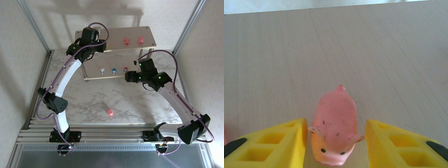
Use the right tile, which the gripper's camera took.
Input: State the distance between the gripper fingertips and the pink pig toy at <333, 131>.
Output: ~0.019 m.
